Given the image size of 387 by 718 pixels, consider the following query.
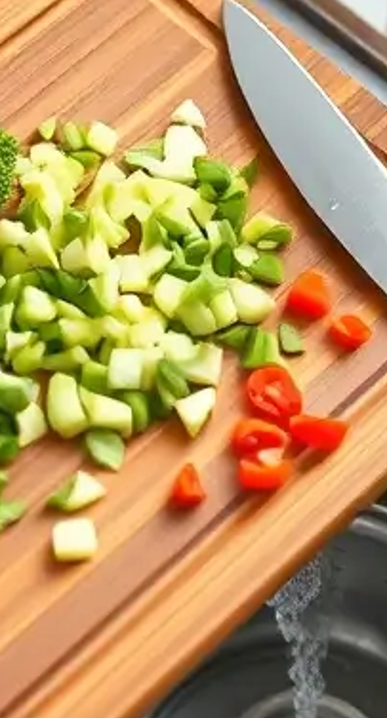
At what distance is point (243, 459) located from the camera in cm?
79

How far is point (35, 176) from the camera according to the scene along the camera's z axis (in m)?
0.85

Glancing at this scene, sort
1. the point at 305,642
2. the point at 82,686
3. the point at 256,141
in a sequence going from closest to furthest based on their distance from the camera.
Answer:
the point at 82,686 → the point at 256,141 → the point at 305,642

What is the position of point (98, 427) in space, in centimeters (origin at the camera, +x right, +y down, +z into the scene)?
(-5, 3, 81)

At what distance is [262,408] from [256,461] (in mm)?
29

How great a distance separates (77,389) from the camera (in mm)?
812

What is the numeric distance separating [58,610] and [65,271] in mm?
186

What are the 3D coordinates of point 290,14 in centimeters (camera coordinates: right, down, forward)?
(6, -21, 98)

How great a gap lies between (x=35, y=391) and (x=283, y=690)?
36 centimetres

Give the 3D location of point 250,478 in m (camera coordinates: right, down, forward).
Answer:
(0.03, 0.06, 0.78)

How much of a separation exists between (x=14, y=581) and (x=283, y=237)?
0.76 feet

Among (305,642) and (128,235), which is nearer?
(128,235)

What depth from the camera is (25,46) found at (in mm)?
909

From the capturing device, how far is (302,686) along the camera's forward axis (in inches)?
41.0

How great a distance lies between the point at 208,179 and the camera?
86 cm

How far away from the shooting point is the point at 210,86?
2.96 feet

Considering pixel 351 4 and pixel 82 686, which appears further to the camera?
pixel 351 4

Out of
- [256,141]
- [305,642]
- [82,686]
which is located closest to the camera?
[82,686]

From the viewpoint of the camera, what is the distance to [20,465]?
80cm

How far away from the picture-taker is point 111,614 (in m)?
0.76

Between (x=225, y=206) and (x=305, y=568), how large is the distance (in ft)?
0.83

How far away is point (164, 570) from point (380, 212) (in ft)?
0.74

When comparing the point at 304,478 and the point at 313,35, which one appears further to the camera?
the point at 313,35
